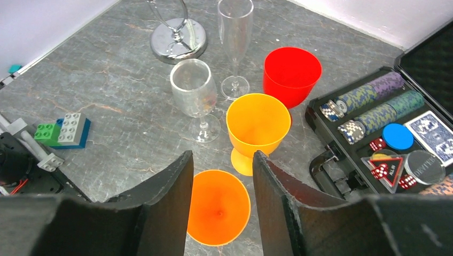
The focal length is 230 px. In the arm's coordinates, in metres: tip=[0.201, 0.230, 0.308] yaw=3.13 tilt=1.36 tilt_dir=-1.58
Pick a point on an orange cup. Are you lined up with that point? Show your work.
Orange cup: at (220, 208)
Spot straight below the gripper: (230, 206)
Error right in the picture ≈ -0.016 m
Error up in the picture ≈ 0.000 m
Picture right, in the arm's axes = (cos(yaw), sin(yaw)) = (cos(3.13), sin(3.13)) = (-1.000, 0.012)
Picture up, in the arm's axes = (-sin(yaw), cos(yaw)) = (-0.012, -1.000)
Move = error right * picture right + error up * picture up = -0.016 * (-1.000, 0.012) + 0.000 * (-0.012, -1.000) = (0.016, 0.000) m
Target = tip + move = (0.201, 0.230) + (0.016, 0.000) = (0.217, 0.230) m
Distance to move = sqrt(0.016^2 + 0.000^2) = 0.016 m
Lined up (within 0.02 m)? 0.016 < 0.02, so yes
